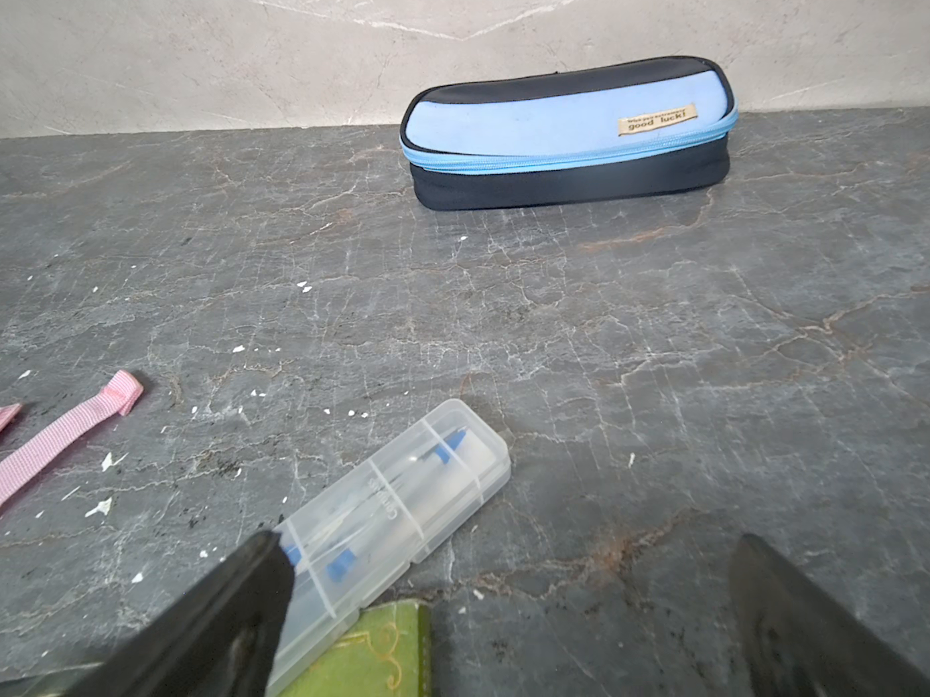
**Where does the green book at [376, 659] sit laterally compared with the fingertips (cm)? Use a full sentence.**
Centering the tool tip on the green book at [376, 659] calls for a sideways translation of 4.3 cm left.

**How far is the pink strap at [23, 464] laterally from where the fingertips are (cm)? Use a full sentence.**
The horizontal offset in the image from the tool tip to the pink strap at [23, 464] is 24.6 cm left.

**Gripper-frame vertical error to the green book at [376, 659] (cm)? Use a full sentence.**
From the hand camera's perspective, the green book at [376, 659] is offset from the gripper centerline by 8.1 cm down.

